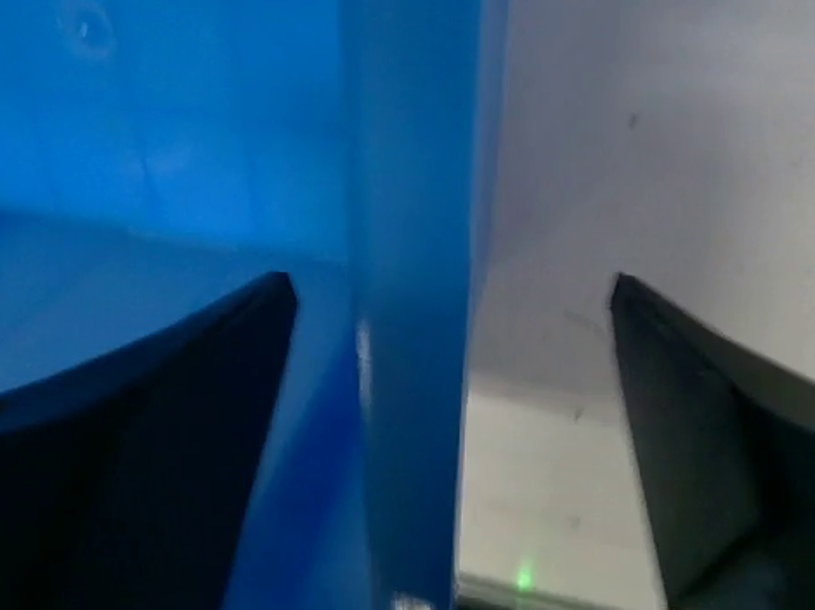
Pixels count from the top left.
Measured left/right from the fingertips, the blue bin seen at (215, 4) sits 6 cm to the left.
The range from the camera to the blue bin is 17 cm.
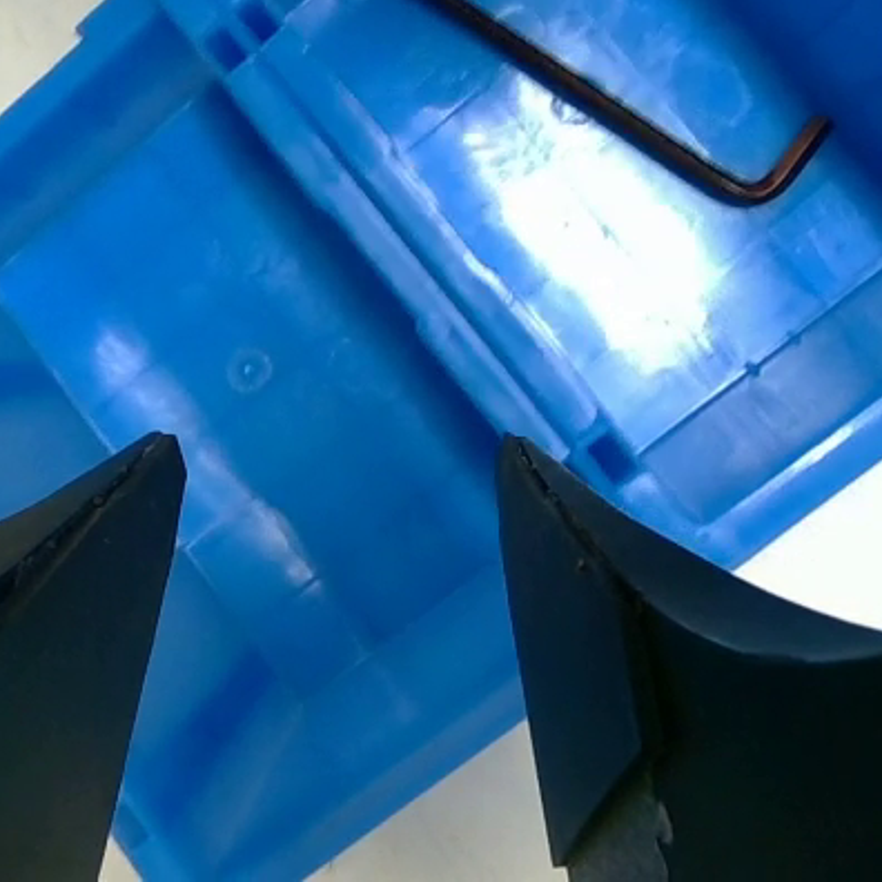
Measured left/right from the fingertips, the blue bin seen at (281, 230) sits 3 cm to the left.
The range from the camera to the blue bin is 32 cm.
